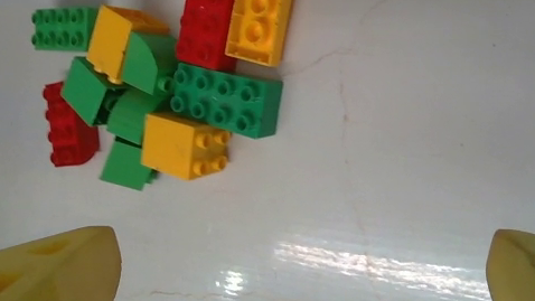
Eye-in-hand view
**Question:** If you were moving the yellow brick near (114, 26) instead, would you move it left or right, as the camera sees it, to put it dead centre?
**Answer:** right

**Question:** If the wrist turned the camera away from the yellow brick near (114, 26), would it be turning left or right?
**Answer:** right

